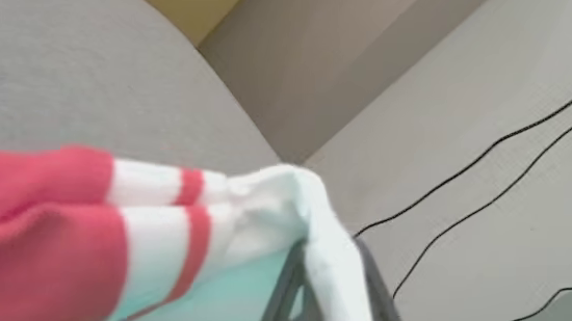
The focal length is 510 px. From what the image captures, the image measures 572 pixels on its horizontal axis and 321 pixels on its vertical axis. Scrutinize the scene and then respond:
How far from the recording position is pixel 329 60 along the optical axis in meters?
0.759

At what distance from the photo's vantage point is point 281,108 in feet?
2.619

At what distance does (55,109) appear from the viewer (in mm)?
330

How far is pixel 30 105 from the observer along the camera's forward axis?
315 mm

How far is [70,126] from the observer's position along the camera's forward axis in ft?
1.073

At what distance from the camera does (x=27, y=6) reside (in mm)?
402

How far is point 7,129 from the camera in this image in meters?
0.285

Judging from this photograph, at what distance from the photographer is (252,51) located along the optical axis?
79.1 centimetres

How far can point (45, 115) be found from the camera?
31.8cm
